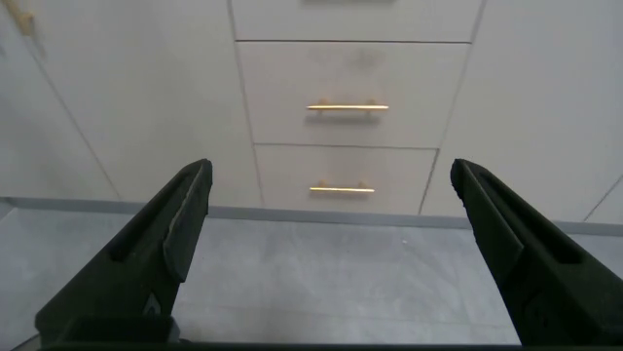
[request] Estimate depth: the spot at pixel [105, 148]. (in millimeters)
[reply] I'd estimate 789 mm.
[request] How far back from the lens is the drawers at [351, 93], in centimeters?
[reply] About 62 cm from the camera.
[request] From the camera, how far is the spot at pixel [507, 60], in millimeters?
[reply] The depth is 555 mm.
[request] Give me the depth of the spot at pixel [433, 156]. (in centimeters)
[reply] That's 72 cm.
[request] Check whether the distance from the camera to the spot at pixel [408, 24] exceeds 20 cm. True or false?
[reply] true
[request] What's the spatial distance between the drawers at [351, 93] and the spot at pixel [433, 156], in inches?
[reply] They're about 10 in apart.
